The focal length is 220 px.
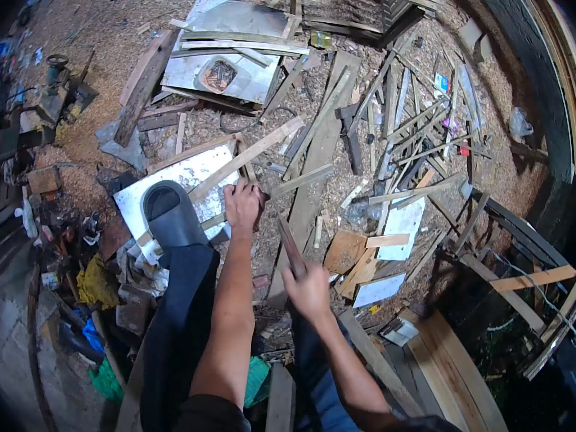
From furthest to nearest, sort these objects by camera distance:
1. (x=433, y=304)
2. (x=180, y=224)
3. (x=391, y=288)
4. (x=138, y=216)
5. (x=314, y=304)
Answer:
(x=433, y=304) > (x=391, y=288) > (x=138, y=216) > (x=180, y=224) > (x=314, y=304)

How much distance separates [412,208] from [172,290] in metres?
0.960

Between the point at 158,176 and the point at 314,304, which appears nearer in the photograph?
the point at 314,304

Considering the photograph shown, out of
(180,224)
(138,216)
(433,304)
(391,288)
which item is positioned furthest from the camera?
(433,304)

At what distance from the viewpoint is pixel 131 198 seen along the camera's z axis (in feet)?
1.503

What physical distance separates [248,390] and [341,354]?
1.325m

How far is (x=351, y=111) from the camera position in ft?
2.402

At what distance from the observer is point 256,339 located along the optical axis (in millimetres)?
1162

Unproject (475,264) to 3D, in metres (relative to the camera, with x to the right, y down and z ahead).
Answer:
(0.899, 0.234, 0.763)

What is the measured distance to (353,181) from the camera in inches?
34.82

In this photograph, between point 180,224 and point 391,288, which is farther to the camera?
point 391,288

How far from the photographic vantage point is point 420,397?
94.8 centimetres

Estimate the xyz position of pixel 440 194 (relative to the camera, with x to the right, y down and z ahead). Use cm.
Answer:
(76.2, -11.0, 91.6)

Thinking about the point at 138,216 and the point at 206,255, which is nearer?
the point at 206,255

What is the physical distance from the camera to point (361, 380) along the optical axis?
0.896 ft

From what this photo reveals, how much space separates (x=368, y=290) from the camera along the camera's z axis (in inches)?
42.42

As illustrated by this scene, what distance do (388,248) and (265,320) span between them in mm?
754

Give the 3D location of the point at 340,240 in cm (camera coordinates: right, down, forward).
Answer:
(23.3, 10.9, 96.6)

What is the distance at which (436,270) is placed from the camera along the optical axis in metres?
1.173

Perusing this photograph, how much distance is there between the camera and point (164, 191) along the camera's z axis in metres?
0.421

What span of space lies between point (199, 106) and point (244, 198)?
469 mm

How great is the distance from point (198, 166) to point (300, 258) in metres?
0.307

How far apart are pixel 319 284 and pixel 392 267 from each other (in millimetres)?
939
